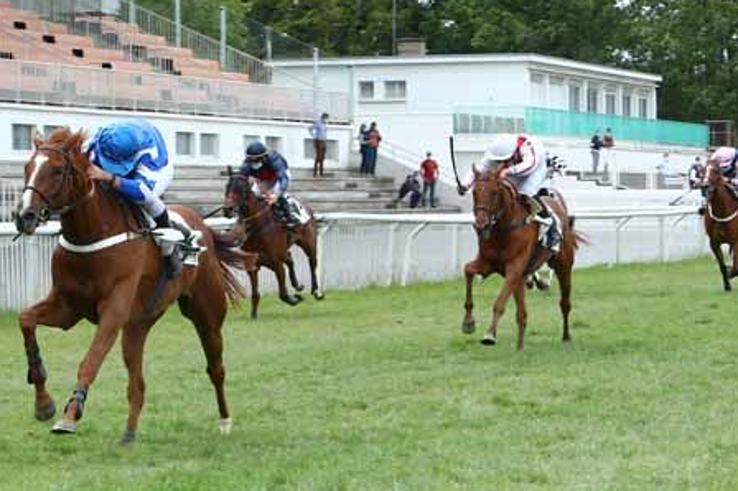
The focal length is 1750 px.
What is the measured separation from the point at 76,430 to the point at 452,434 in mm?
2371

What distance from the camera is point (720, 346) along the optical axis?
16.0 meters

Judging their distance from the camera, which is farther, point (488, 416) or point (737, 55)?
point (737, 55)

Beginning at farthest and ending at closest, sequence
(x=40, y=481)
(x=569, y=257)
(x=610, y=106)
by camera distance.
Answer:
1. (x=610, y=106)
2. (x=569, y=257)
3. (x=40, y=481)

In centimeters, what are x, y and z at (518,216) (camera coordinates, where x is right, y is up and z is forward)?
(139, 27, 1630)

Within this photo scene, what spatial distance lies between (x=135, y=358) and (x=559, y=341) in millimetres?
7291

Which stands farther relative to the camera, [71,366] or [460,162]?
[460,162]

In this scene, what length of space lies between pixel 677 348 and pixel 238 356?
408cm

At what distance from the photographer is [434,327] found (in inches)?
758

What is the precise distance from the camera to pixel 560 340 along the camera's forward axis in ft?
57.1

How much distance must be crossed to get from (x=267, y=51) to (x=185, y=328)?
25.8 meters

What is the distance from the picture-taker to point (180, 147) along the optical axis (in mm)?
36380

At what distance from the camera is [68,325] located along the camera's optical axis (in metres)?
10.4

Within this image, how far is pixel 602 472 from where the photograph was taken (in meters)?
9.46

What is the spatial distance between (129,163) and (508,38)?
60.2 m

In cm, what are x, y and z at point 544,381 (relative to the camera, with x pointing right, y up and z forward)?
(137, -106, 1368)

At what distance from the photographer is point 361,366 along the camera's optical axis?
49.7 ft

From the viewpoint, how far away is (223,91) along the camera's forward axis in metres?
38.3

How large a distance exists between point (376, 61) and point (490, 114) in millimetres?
6130

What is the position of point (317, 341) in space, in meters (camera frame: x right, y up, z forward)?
(-0.52, -0.97, 17.64)

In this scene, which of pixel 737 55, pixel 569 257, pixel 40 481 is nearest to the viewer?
pixel 40 481

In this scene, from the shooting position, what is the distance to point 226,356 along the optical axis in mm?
16390

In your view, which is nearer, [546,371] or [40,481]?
[40,481]
